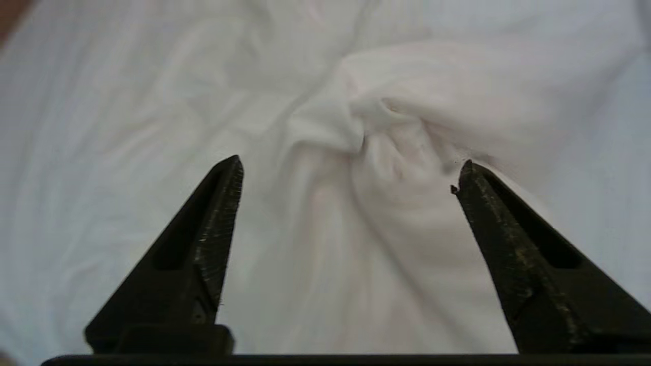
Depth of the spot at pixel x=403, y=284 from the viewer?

39.3 cm

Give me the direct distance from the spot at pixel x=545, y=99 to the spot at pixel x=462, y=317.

29.6 cm

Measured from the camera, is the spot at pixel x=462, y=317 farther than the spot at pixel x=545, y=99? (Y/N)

N

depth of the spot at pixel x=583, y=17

44.0 cm

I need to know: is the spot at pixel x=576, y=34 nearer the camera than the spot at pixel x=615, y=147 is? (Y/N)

N

